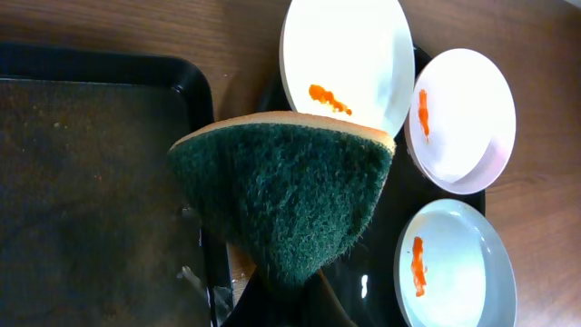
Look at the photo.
Question: Shift needed to aim at the green sponge at <281, 195>, excluding any forward motion in centimeters? Format: JSON Use signs: + is right and up.
Answer: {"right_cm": -0.1, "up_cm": 3.5}

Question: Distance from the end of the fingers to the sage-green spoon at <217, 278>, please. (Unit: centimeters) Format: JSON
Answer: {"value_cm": null}

